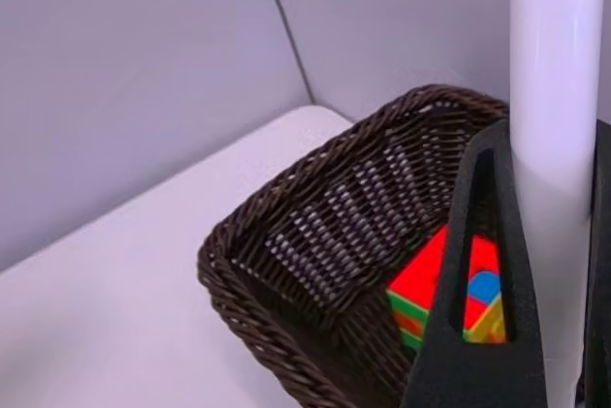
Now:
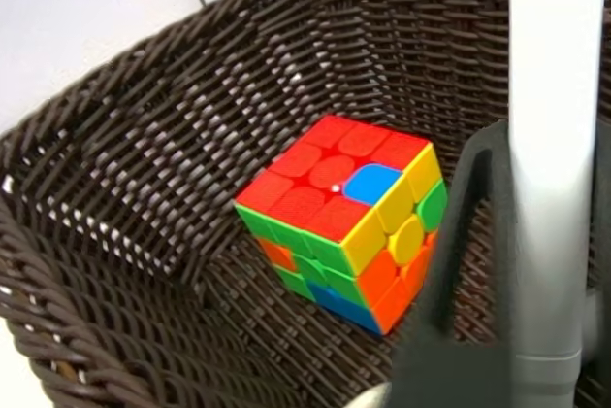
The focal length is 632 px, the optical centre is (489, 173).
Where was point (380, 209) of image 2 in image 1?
[494, 306]
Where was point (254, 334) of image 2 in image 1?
[379, 375]
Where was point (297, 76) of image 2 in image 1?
[410, 179]
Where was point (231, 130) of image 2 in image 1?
[362, 217]
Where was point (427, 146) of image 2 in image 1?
hidden
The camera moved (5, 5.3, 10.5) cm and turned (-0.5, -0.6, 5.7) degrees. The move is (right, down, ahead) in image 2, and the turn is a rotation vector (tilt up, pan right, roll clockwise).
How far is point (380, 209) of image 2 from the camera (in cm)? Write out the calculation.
Match in image 1: (494, 306)
Lens distortion: small
With the camera's turn undone = (494, 306) rotated by (0.5, 0.6, -5.7) degrees = (513, 299)
Disparity in x = 513 − 380 = 133 px
Pixels from centre = 513 − 489 = 24 px
Depth = (focal length × move right − pixels from centre × move ahead) ÷ disparity = (632 × 5 − 24 × 10.5) ÷ 133 = (3160 − 252) ÷ 133 = 2908 ÷ 133 = 21.9 cm
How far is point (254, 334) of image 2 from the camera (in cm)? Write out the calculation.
Match in image 1: (379, 375)
Lens distortion: small
With the camera's turn undone = (379, 375) rotated by (0.5, 0.6, -5.7) degrees = (406, 378)
Disparity in x = 406 − 254 = 152 px
Pixels from centre = 406 − 489 = -83 px
Depth = (focal length × move right − pixels from centre × move ahead) ÷ disparity = (632 × 5 − (-83) × 10.5) ÷ 152 = (3160 − (-871.5)) ÷ 152 = 4031.5 ÷ 152 = 26.5 cm
